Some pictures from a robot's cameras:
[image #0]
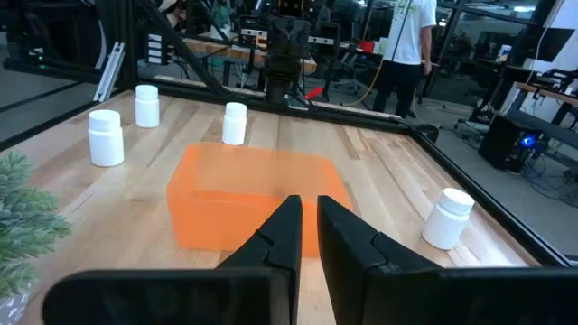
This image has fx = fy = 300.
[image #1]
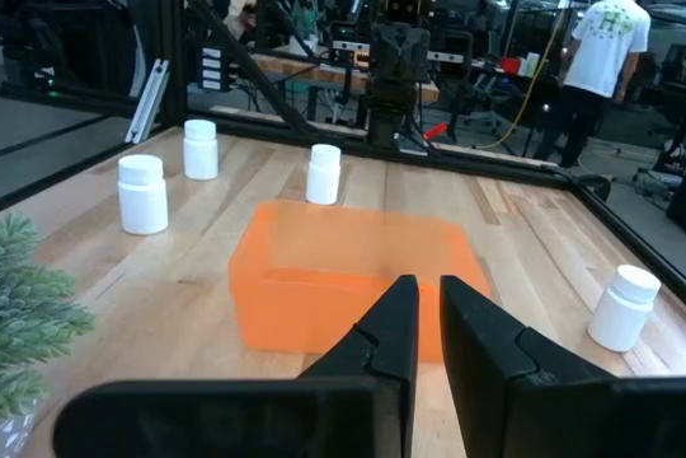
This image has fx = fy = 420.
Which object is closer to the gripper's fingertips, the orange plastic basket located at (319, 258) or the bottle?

orange plastic basket

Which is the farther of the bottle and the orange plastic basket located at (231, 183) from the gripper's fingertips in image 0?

bottle

